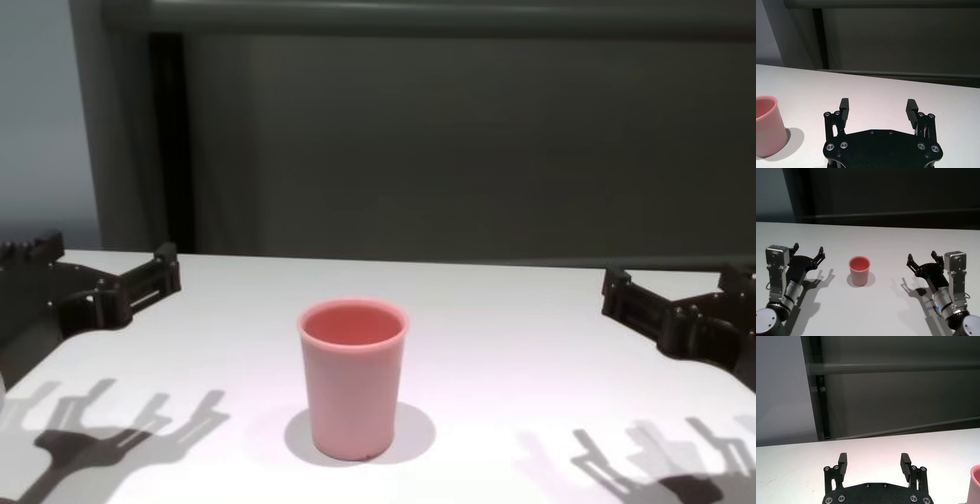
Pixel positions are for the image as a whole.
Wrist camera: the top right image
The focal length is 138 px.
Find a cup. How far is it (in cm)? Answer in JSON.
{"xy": [767, 125], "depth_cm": 20.4}
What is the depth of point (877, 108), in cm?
33.7
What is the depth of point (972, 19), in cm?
75.7
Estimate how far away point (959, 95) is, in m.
0.379
